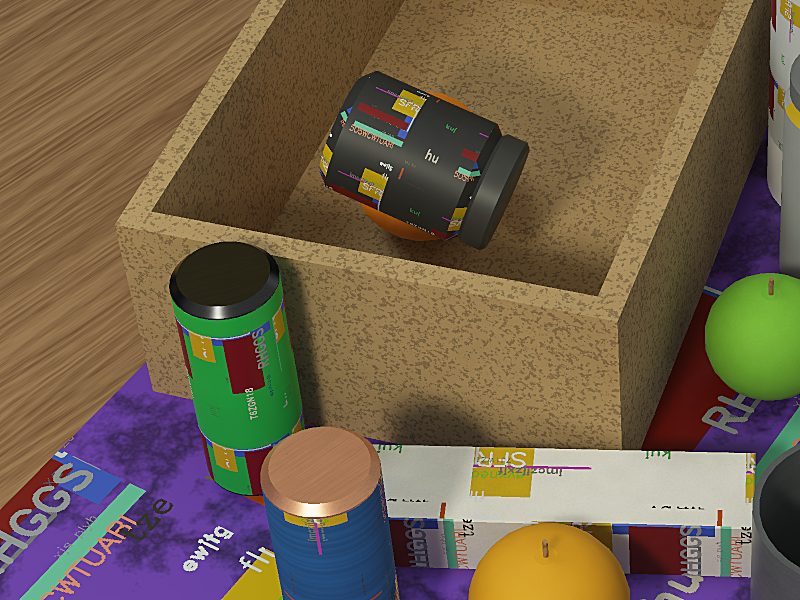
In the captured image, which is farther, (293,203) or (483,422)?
(293,203)

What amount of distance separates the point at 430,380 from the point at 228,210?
0.173 meters

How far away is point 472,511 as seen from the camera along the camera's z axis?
3.731ft

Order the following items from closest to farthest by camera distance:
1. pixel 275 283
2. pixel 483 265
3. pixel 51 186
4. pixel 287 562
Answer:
pixel 287 562 → pixel 275 283 → pixel 483 265 → pixel 51 186

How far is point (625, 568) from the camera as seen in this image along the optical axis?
114.5 cm

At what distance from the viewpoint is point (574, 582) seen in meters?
1.064

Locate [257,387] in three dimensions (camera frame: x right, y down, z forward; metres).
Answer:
(-0.069, 0.042, 1.149)

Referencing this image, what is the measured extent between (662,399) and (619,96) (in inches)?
9.62

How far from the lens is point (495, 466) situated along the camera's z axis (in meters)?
1.157

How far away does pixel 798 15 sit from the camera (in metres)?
1.225

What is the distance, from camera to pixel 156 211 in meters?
1.194

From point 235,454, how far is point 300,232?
20.0 cm

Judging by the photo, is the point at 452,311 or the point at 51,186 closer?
the point at 452,311

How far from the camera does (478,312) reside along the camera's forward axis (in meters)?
1.132

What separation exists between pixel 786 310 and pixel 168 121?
428 millimetres

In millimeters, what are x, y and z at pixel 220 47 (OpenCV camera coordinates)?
(-112, -157, 1478)

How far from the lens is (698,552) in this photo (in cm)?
113.1

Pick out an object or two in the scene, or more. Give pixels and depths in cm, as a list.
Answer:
- jar (422, 160): 120.3 cm
